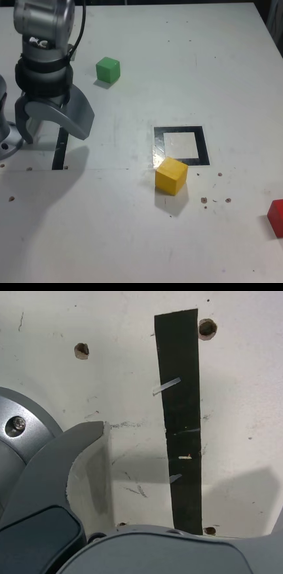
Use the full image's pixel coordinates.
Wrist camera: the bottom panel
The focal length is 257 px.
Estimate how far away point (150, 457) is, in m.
0.167
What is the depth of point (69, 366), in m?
0.149
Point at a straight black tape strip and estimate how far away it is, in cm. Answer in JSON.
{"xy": [182, 422], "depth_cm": 14.9}
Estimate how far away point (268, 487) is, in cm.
15.6
